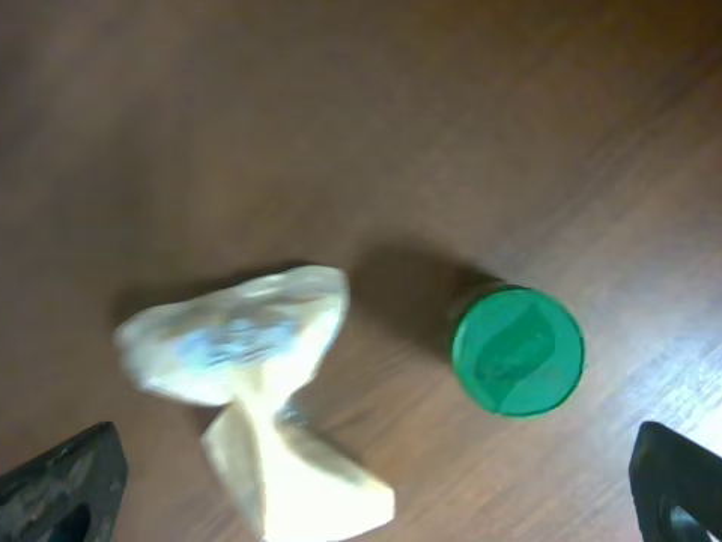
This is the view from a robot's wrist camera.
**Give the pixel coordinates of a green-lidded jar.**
(515,350)

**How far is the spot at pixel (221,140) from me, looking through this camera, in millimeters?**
344 millimetres.

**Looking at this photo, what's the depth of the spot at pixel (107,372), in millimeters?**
357 millimetres.

